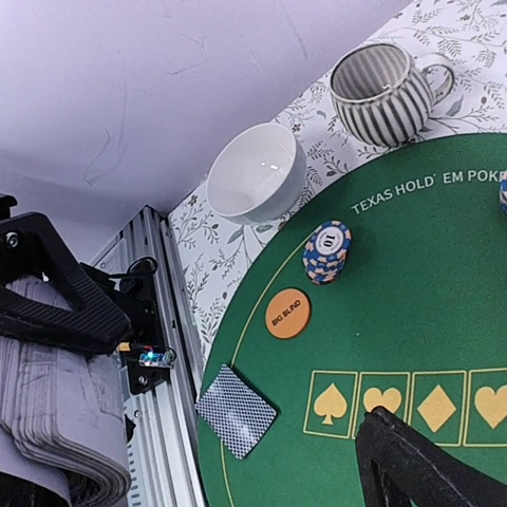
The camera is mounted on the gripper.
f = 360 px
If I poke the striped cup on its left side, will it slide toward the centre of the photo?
no
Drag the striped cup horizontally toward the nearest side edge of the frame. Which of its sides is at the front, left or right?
right
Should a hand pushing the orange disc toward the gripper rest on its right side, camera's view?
yes
